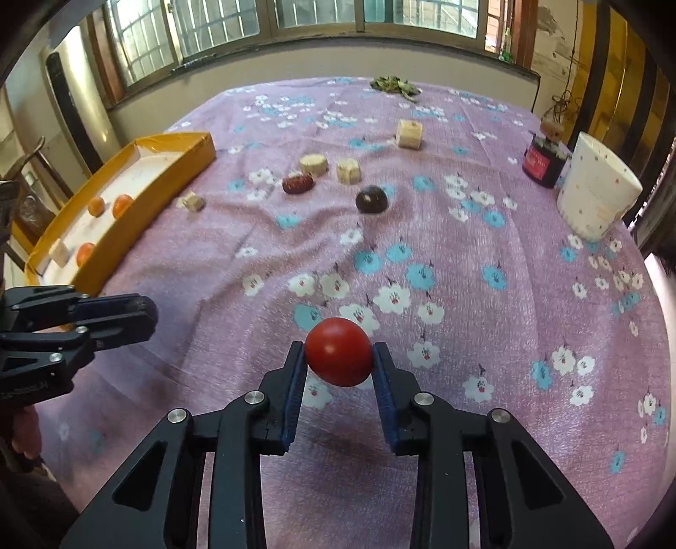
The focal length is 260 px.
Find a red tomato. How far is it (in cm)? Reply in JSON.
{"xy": [336, 346], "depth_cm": 10.4}
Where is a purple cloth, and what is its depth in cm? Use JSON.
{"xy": [529, 319], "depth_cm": 15.4}
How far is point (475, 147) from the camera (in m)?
0.294
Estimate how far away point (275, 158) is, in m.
0.282
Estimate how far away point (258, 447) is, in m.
0.064
